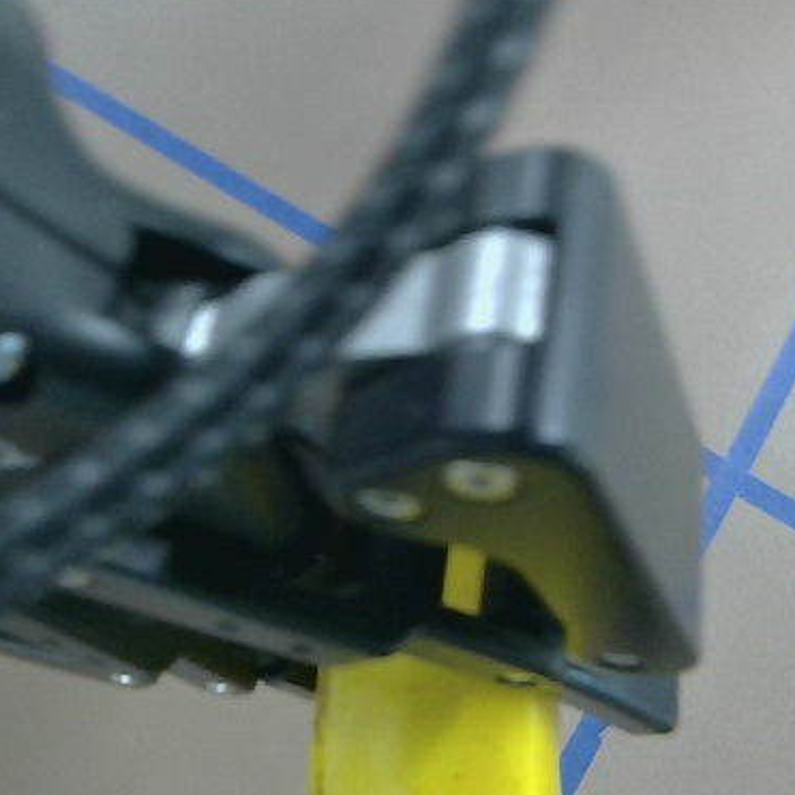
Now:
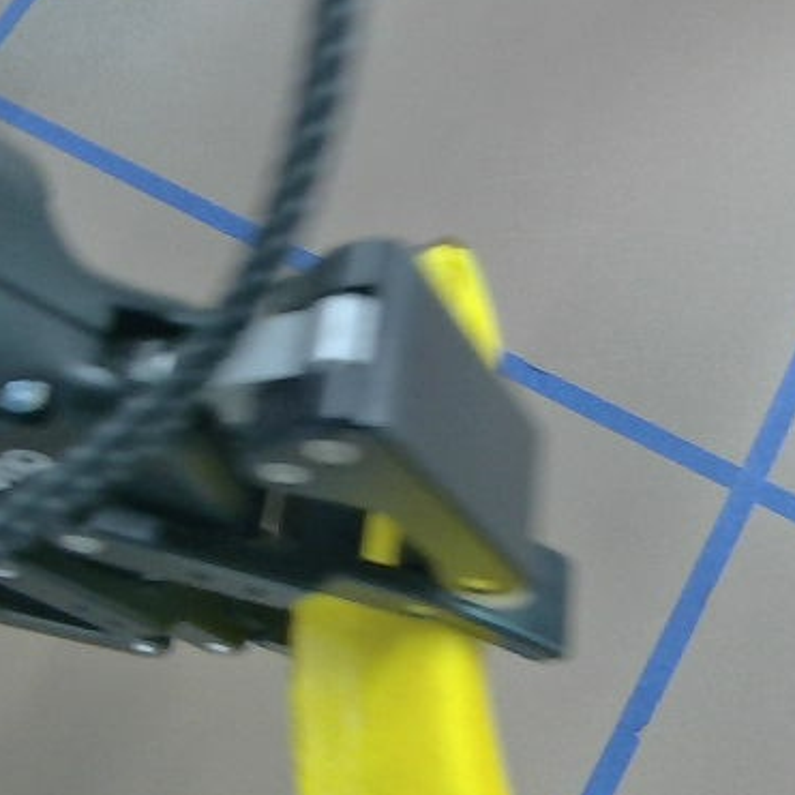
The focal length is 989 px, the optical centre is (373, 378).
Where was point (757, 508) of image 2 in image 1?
[738, 502]
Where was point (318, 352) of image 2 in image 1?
moved
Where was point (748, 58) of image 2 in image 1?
[758, 27]
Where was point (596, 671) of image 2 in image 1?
hidden
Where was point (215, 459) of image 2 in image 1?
moved
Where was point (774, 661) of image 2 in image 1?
[746, 662]
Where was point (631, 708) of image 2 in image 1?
hidden
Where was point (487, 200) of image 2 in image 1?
hidden
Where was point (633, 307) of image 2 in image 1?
hidden
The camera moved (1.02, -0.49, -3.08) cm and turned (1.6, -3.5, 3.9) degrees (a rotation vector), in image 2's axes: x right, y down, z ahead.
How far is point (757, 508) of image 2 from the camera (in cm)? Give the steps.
In image 1: (738, 502)
Lens distortion: small
Without the rotation = (738, 502) rotated by (-1.6, 3.5, -3.9) degrees = (819, 506)
Parallax in x = 819 − 757 = 62 px
Pixels from centre = 819 − 373 = 446 px
Depth = (focal length × move right − pixels from centre × move ahead) ÷ parallax = (989 × 1.02 − 446 × (-3.08)) ÷ 62 = (1008.78 − (-1373.68)) ÷ 62 = 2382.46 ÷ 62 = 38.4 cm
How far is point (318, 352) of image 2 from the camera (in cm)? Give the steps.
In image 1: it moved, so can't triangulate
Depth by eye ≈ 11.2 cm
